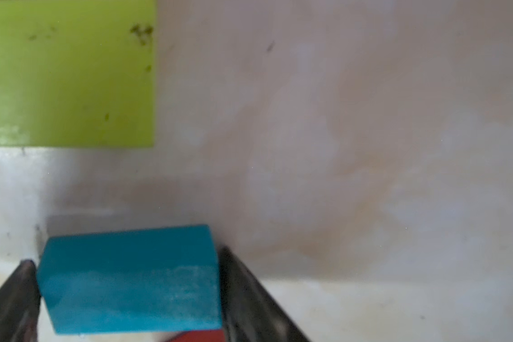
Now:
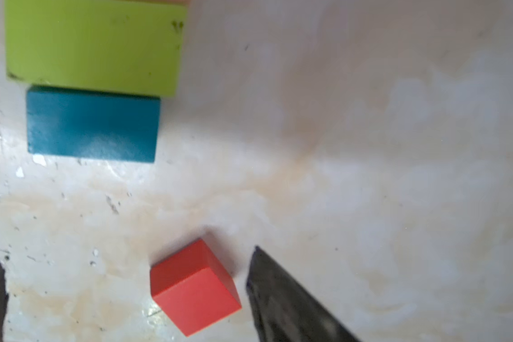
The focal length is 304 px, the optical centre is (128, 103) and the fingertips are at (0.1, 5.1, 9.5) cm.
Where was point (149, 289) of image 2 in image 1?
out of view
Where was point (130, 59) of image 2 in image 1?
[70, 97]
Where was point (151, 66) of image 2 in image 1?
[107, 103]
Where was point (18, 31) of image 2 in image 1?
out of view
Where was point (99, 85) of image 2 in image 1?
[30, 141]
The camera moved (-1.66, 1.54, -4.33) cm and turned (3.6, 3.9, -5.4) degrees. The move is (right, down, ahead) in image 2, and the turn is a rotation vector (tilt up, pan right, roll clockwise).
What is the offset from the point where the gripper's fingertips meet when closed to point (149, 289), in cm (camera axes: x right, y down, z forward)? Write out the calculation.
Match in image 1: out of view, so can't triangulate
Depth: about 15.5 cm
Right of the camera: about 1.1 cm
Down from the camera: about 8.9 cm
From the fingertips = (right, down, depth) - fingertips = (1.1, 8.9, 15.5) - (0.1, 5.1, 9.5) = (1.0, 3.8, 6.0) cm
Would closing now pinch that exact spot? no
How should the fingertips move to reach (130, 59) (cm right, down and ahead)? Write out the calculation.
Match in image 1: (70, 97)
Lens distortion: small
Corrected for the turn = (70, 97) rotated by (-3.6, -3.9, 5.4) degrees = (48, 110)
Disparity in x = 48 - 130 = -82 px
Pixels from centre = 48 - 128 = -80 px
Depth = (focal length * move right - pixels from centre * move ahead) / disparity = (304 * (-1.66) - (-80) * (-4.33)) / (-82) = (-504.64 - 346.4) / (-82) = -851.04 / (-82) = 10.4 cm
Right of the camera = (x - centre x) * depth / focal length = (130 - 128) * 10.4 / 304 = 0.1 cm
Down from the camera = (y - centre y) * depth / focal length = (59 - 103) * 10.4 / 304 = -1.5 cm
From the fingertips = (right, down, depth) - fingertips = (0.1, -1.5, 10.4) - (0.1, 5.1, 9.5) = (0.0, -6.6, 0.9) cm
Would closing now pinch that exact spot? no
